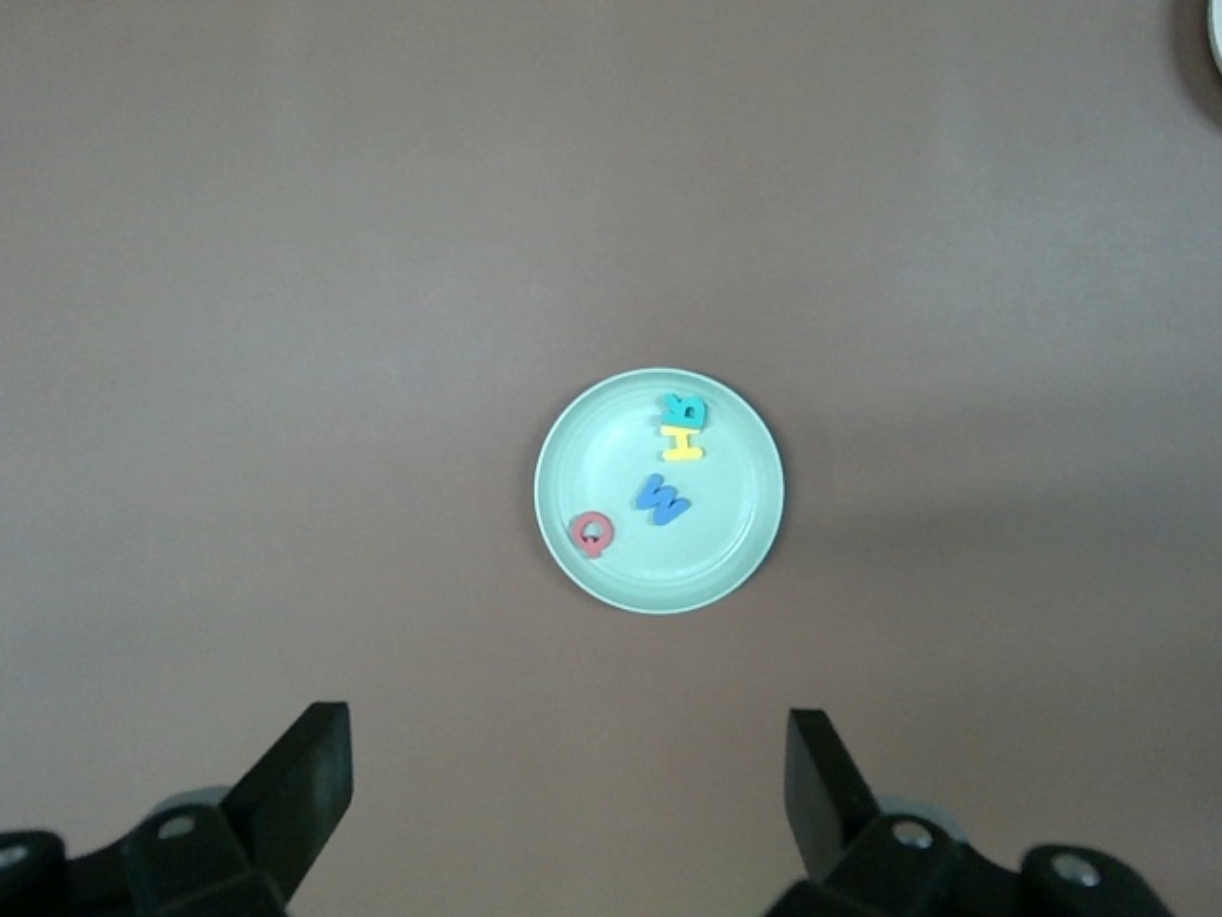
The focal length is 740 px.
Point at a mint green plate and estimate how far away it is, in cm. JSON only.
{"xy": [673, 568], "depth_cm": 61.7}
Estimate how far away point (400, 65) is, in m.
0.587
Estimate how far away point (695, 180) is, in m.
0.588
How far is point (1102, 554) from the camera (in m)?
0.611
